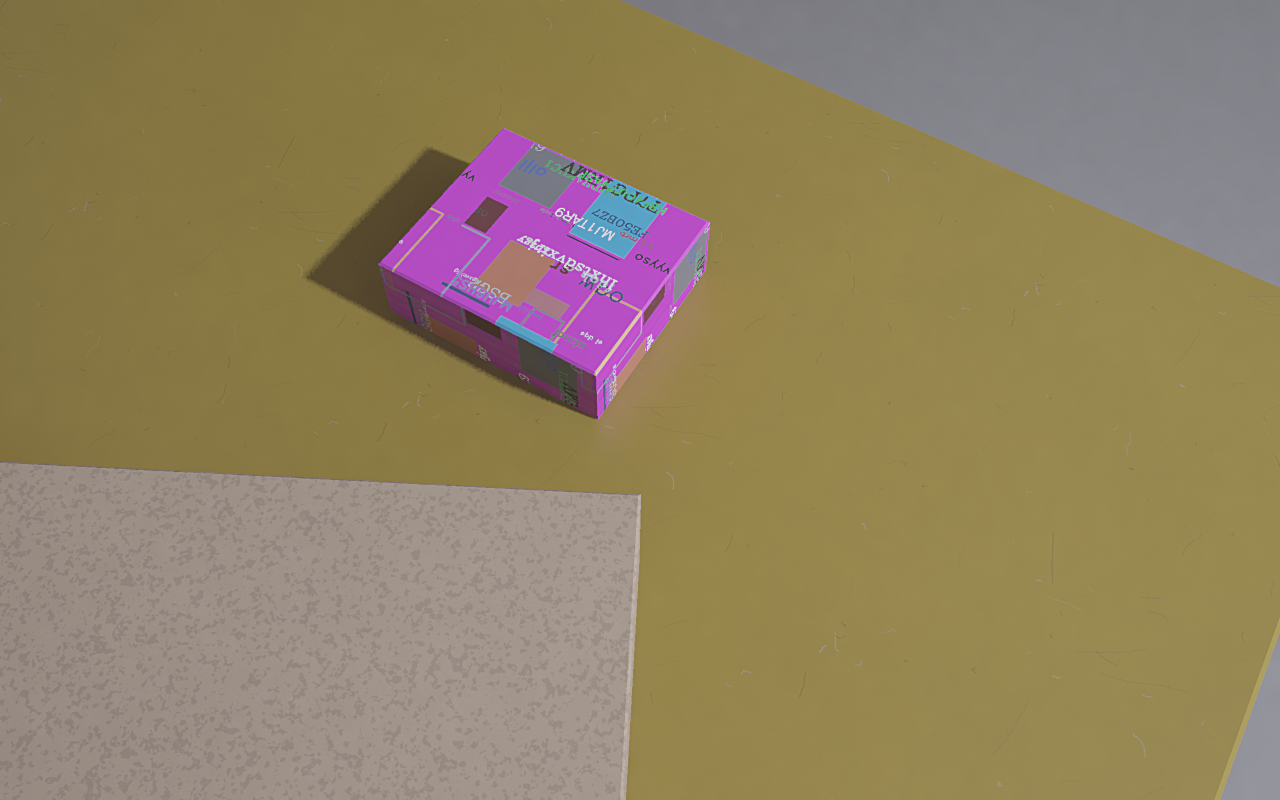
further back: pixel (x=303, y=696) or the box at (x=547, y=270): the box at (x=547, y=270)
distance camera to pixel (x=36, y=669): 11.5 inches
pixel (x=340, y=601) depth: 12.0 inches
